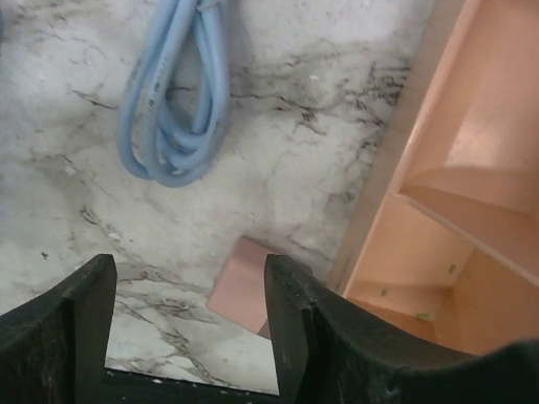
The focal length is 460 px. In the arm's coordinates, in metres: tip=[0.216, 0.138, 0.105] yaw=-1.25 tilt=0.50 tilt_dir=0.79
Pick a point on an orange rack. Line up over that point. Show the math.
Orange rack: at (519, 162)
Spot straight below the gripper: (240, 166)
Offset right in the picture ≈ 0.116 m
Offset up in the picture ≈ 0.020 m
Picture right, in the arm's axes = (cos(yaw), sin(yaw)) = (cos(-1.25), sin(-1.25)) = (0.315, -0.949)
Picture up, in the arm's axes = (-sin(yaw), cos(yaw)) = (0.949, 0.315)
Move = offset right · picture right + offset up · picture up = 0.116 · (0.315, -0.949) + 0.020 · (0.949, 0.315) = (0.056, -0.104) m
Goal = tip + move = (0.216, 0.138) + (0.056, -0.104) = (0.272, 0.034) m
Length of the move = √(0.056² + (-0.104)²) = 0.118 m
Lined up already (within 0.02 m)? 0.118 ≥ 0.02, so no
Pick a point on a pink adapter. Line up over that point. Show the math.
Pink adapter: at (241, 288)
Spot straight below the gripper: (240, 166)
Offset right in the picture ≈ 0.006 m
Offset up in the picture ≈ -0.058 m
Picture right, in the arm's axes = (cos(yaw), sin(yaw)) = (cos(-1.25), sin(-1.25)) = (0.315, -0.949)
Picture up, in the arm's axes = (-sin(yaw), cos(yaw)) = (0.949, 0.315)
Move = offset right · picture right + offset up · picture up = 0.006 · (0.315, -0.949) + (-0.058) · (0.949, 0.315) = (-0.053, -0.024) m
Goal = tip + move = (0.216, 0.138) + (-0.053, -0.024) = (0.163, 0.114) m
Length of the move = √((-0.053)² + (-0.024)²) = 0.058 m
Lined up already (within 0.02 m)? 0.058 ≥ 0.02, so no
